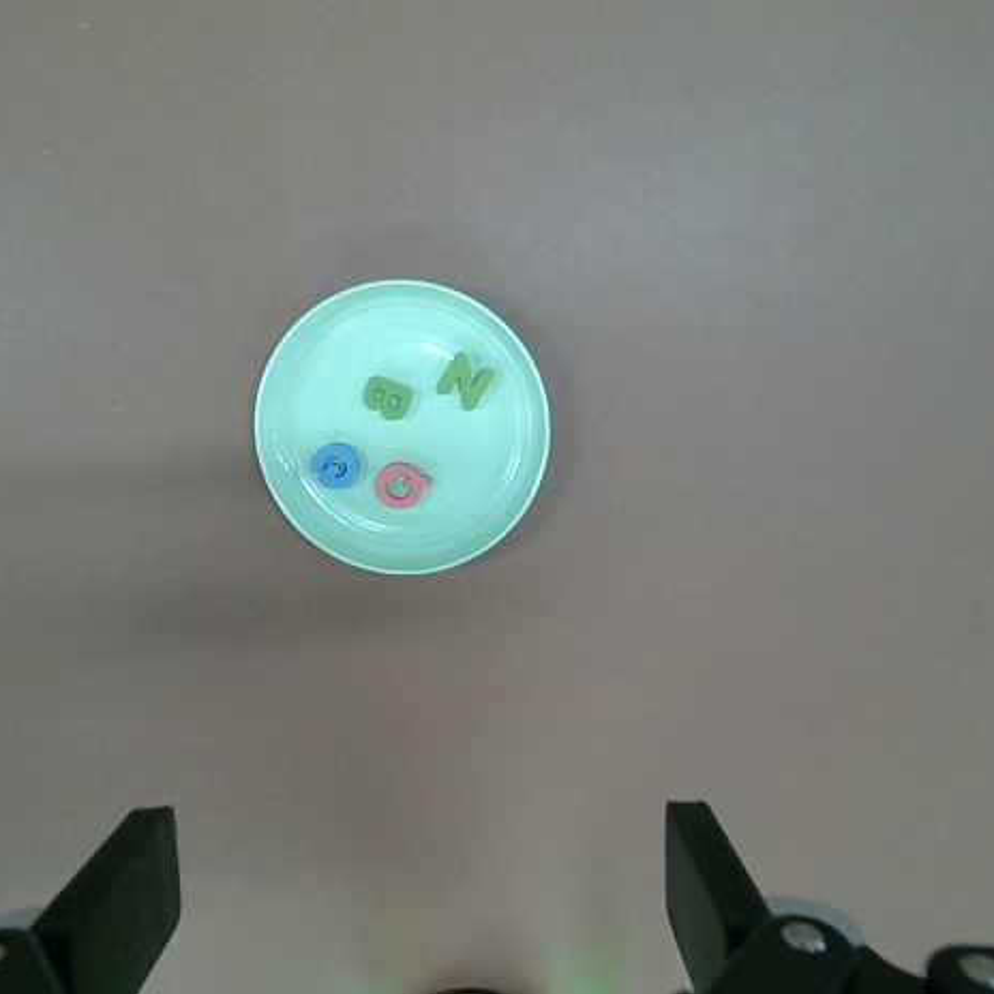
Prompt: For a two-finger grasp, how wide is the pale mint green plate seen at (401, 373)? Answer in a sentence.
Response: From the image, the width of the pale mint green plate seen at (401, 373) is estimated at 0.198 m.

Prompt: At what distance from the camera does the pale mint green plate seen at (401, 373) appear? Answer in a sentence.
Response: In camera coordinates, the pale mint green plate seen at (401, 373) has a depth of 0.568 m.

